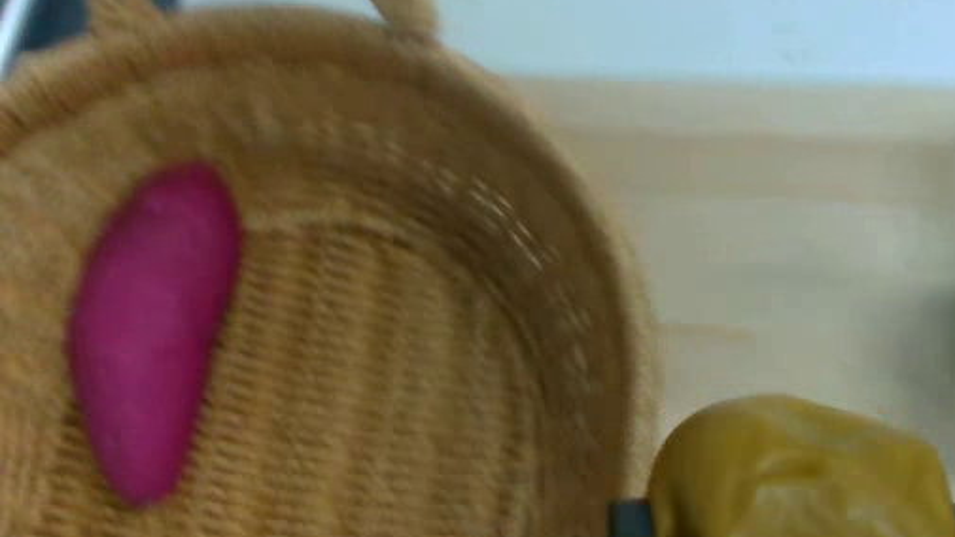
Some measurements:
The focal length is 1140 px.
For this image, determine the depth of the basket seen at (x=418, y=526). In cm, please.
37.6 cm.
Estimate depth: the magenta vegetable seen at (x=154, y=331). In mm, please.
Depth: 360 mm.
